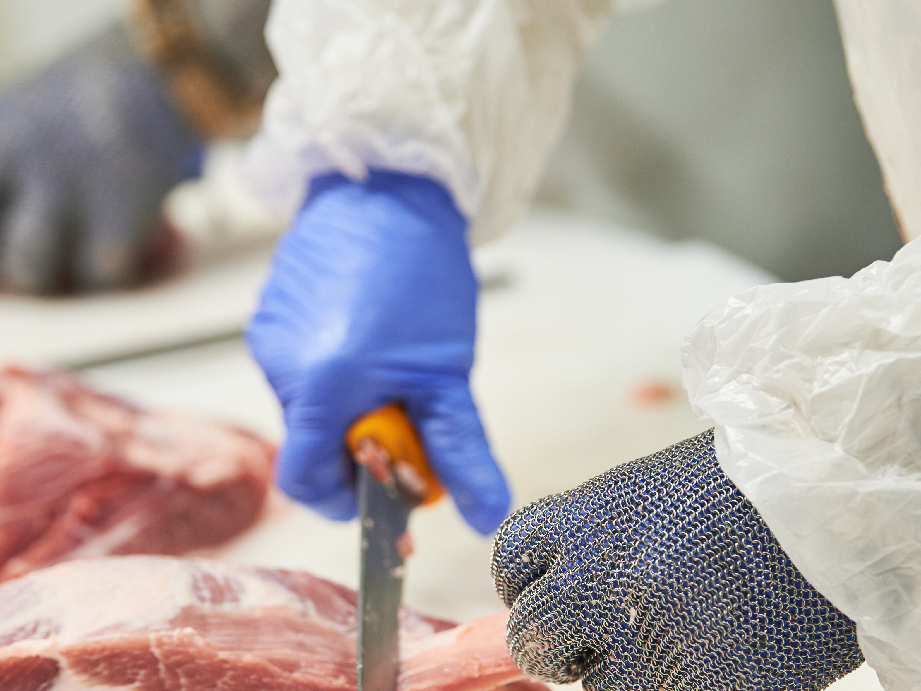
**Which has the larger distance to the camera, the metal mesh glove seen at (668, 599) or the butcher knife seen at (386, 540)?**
butcher knife

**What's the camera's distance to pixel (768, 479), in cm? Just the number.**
53.6

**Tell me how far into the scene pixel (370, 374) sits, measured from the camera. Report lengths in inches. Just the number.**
28.2

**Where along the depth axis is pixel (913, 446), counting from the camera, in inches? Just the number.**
21.3

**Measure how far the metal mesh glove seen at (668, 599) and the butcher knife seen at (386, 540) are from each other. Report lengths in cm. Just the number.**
15.2

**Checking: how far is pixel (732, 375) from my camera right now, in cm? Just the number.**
55.8

